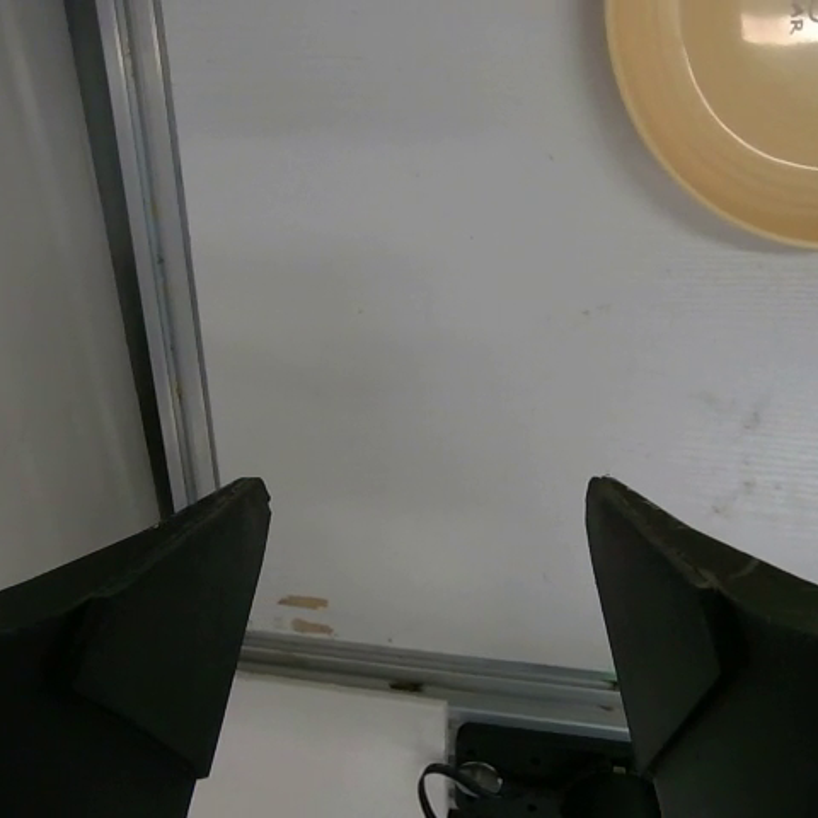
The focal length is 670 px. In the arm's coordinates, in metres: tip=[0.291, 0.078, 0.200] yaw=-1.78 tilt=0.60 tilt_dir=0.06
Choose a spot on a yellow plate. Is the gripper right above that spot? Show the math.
Yellow plate: at (801, 120)
Where the gripper would land: (504, 333)
Error right in the picture ~ 0.118 m
Error up in the picture ~ 0.093 m
Picture right, in the arm's axes = (cos(yaw), sin(yaw)) = (cos(-1.78), sin(-1.78)) = (-0.208, -0.978)
Picture up, in the arm's axes = (-sin(yaw), cos(yaw)) = (0.978, -0.208)
Move = error right * picture right + error up * picture up = 0.118 * (-0.208, -0.978) + 0.093 * (0.978, -0.208) = (0.066, -0.135) m
Target = tip + move = (0.291, 0.078) + (0.066, -0.135) = (0.357, -0.057) m
Distance to move = sqrt(0.066**2 + (-0.135)**2) = 0.150 m
Lined up (within 0.02 m)? 0.150 >= 0.02, so no
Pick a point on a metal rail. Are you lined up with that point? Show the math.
Metal rail: at (154, 256)
Where the gripper would land: (504, 333)
Error right in the picture ~ -0.188 m
Error up in the picture ~ 0.035 m
Picture right, in the arm's axes = (cos(yaw), sin(yaw)) = (cos(-1.78), sin(-1.78)) = (-0.208, -0.978)
Picture up, in the arm's axes = (-sin(yaw), cos(yaw)) = (0.978, -0.208)
Move = error right * picture right + error up * picture up = -0.188 * (-0.208, -0.978) + 0.035 * (0.978, -0.208) = (0.073, 0.177) m
Target = tip + move = (0.291, 0.078) + (0.073, 0.177) = (0.364, 0.255) m
Distance to move = sqrt(0.073**2 + 0.177**2) = 0.191 m
Lined up (within 0.02 m)? 0.191 >= 0.02, so no
